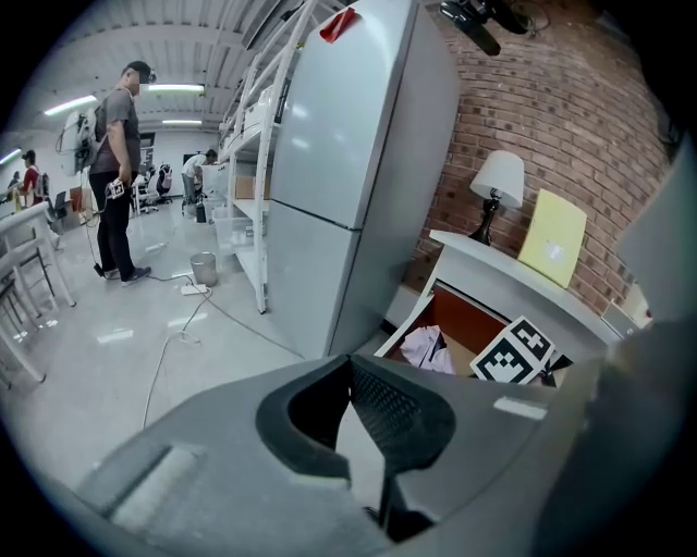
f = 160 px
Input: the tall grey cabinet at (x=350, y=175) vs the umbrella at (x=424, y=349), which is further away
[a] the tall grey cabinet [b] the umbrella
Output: a
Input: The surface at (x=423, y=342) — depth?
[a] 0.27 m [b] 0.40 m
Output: a
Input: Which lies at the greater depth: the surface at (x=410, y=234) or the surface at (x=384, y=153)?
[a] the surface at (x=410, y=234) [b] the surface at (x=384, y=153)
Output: a
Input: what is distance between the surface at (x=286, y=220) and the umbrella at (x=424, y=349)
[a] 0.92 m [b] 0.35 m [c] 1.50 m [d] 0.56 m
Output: d
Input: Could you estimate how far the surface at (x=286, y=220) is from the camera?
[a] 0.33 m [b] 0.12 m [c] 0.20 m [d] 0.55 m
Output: d
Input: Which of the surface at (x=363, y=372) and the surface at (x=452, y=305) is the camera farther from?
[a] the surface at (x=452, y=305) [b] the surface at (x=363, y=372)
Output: a
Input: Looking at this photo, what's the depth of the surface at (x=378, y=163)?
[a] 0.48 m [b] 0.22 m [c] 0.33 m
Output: c
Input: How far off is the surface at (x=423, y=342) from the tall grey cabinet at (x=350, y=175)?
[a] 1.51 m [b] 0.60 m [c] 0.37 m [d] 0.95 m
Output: c
